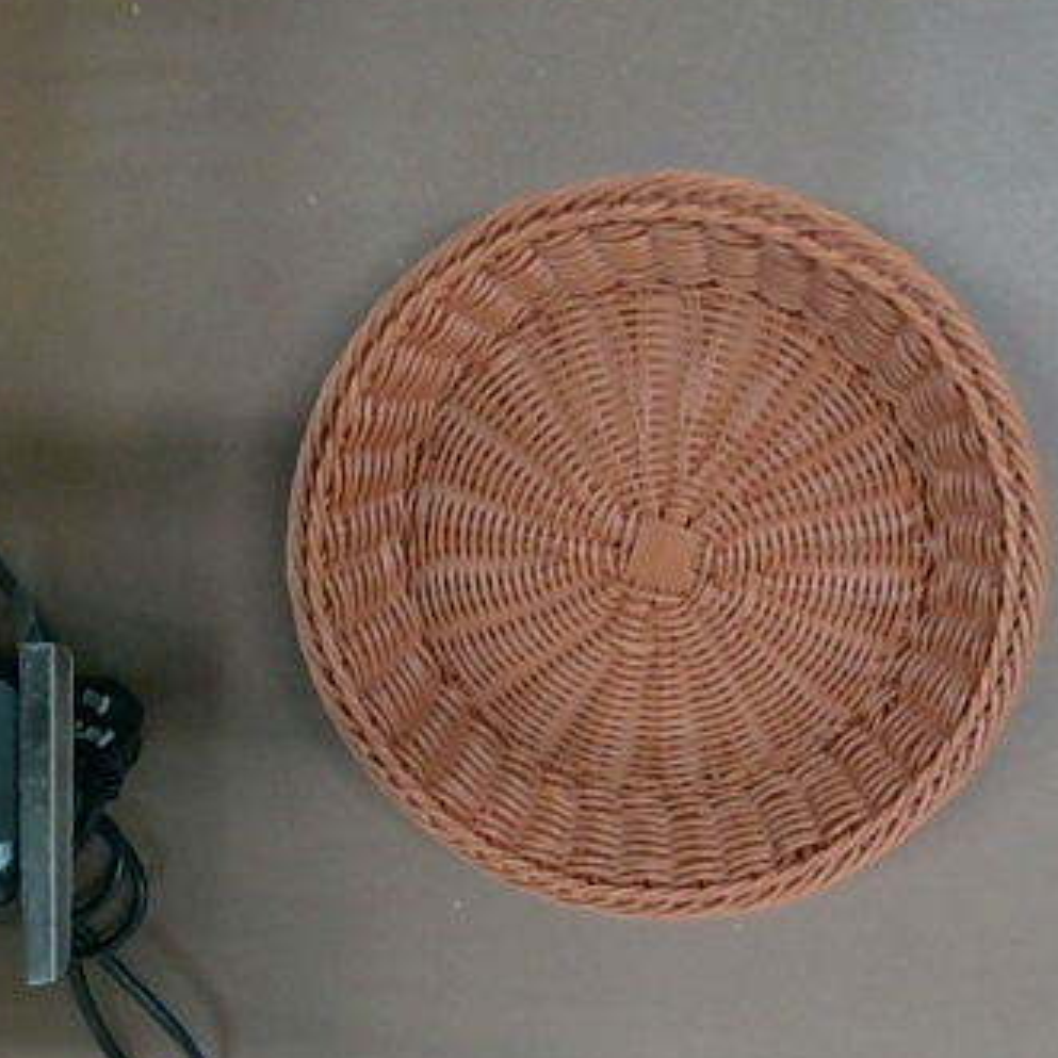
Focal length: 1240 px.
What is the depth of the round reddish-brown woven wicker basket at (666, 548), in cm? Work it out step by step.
True size ≈ 29.1 cm
Edge pixels: (289, 544), (1043, 544)
Size in the image = 1043 − 289 = 754 px
Distance from the camera = focal length × true size / size in the image = 1240 × 29.1 / 754 = 47.9 cm
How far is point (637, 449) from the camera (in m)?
0.51
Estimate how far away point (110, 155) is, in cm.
49.9
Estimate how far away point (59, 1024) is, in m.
0.63
